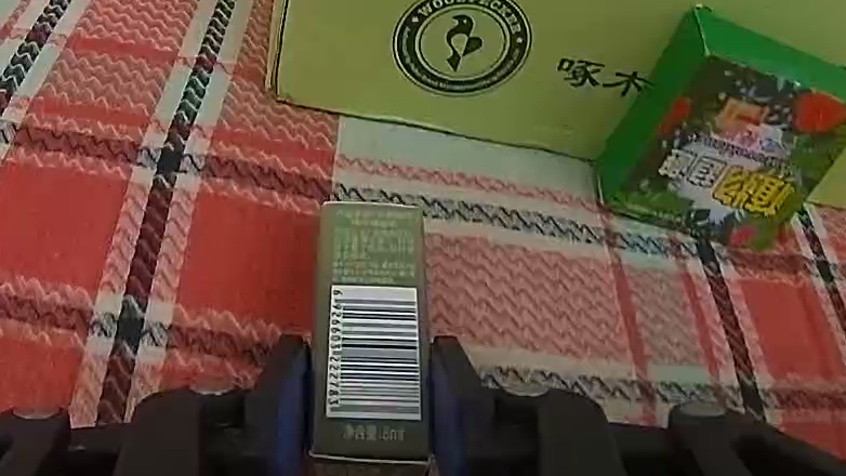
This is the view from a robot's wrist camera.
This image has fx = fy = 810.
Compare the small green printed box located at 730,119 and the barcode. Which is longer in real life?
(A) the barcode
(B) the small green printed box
(B)
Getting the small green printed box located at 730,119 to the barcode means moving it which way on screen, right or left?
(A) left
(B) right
(A)
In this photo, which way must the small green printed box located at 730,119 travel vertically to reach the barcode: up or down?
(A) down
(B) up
(A)
